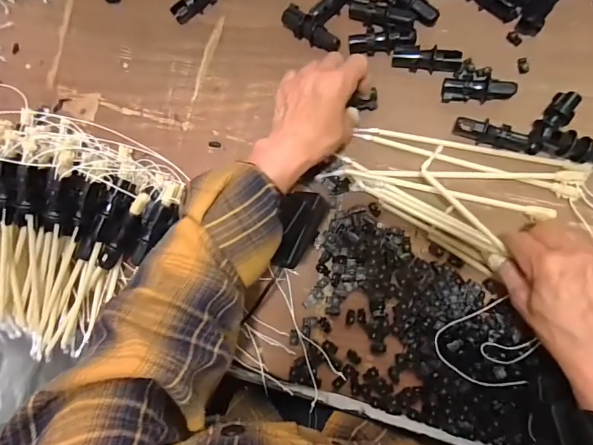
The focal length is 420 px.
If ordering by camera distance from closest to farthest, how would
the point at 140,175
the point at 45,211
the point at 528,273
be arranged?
the point at 528,273 < the point at 45,211 < the point at 140,175

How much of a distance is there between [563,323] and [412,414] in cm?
16.8

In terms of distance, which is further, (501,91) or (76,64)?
(76,64)

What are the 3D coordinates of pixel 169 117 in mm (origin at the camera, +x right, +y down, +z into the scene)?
(-143, -118, 469)

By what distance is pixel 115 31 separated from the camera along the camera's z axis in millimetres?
487

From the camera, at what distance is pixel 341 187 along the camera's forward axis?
1.418ft

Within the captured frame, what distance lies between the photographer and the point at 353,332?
1.381 feet

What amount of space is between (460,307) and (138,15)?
47.8 cm

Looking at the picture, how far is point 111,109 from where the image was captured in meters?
0.479

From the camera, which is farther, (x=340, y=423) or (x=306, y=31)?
(x=306, y=31)

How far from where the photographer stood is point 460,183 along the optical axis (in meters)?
0.423

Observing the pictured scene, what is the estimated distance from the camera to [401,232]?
0.418m

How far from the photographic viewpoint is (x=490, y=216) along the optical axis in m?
0.413

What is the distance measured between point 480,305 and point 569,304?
0.325 ft

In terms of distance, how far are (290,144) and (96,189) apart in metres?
0.200

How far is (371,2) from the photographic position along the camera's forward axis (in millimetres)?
425

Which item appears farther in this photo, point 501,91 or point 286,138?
point 501,91

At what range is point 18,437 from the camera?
0.245 meters

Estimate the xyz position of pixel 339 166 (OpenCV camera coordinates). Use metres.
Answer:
(0.045, -0.058, 0.433)

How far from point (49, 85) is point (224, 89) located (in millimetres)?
215

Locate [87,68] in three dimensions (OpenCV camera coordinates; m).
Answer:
(-0.244, -0.180, 0.487)

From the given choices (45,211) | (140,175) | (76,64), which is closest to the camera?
(45,211)

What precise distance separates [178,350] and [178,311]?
29 millimetres
